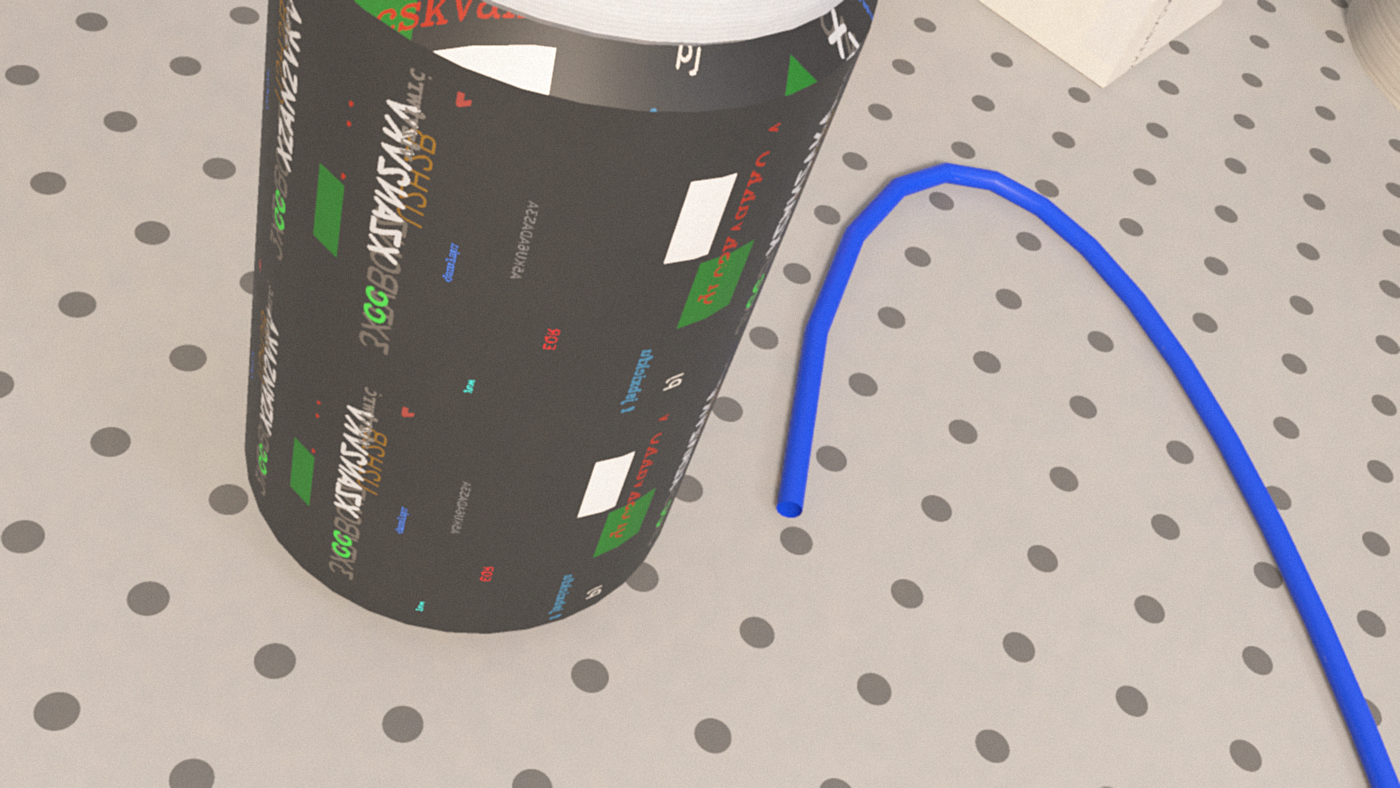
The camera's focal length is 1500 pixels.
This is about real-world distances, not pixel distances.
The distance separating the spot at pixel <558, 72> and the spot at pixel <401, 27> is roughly 0.7 inches.
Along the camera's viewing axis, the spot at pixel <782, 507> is 11.0 inches out.
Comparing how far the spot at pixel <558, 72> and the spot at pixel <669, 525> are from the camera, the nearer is the spot at pixel <558, 72>.
